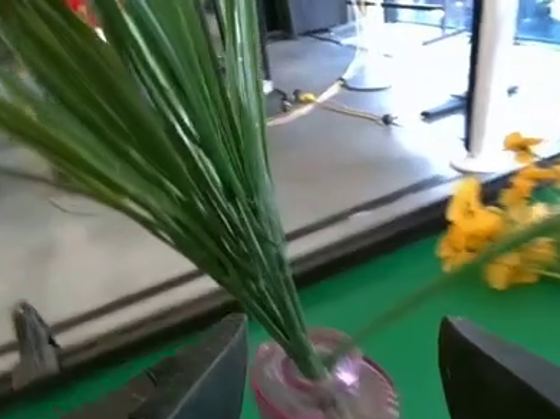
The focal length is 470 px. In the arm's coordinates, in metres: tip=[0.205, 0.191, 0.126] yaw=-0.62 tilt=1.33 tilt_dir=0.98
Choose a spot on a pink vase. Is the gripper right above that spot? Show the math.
Pink vase: pixel (326, 418)
Spot straight below the gripper: below the image
Gap right in the image ~ -0.005 m
Gap up in the image ~ 0.020 m
Image right, in the arm's axes = (cos(yaw), sin(yaw)) = (cos(-0.62), sin(-0.62)) = (0.814, -0.581)
Image up, in the arm's axes = (-sin(yaw), cos(yaw)) = (0.581, 0.814)
Move = gap right * image right + gap up * image up = -0.005 * (0.814, -0.581) + 0.020 * (0.581, 0.814) = (0.008, 0.019) m
Target = tip + move = (0.205, 0.191) + (0.008, 0.019) = (0.213, 0.210) m
Length of the move = sqrt(0.008**2 + 0.019**2) = 0.021 m
Lined up (within 0.02 m)? 0.021 >= 0.02, so no
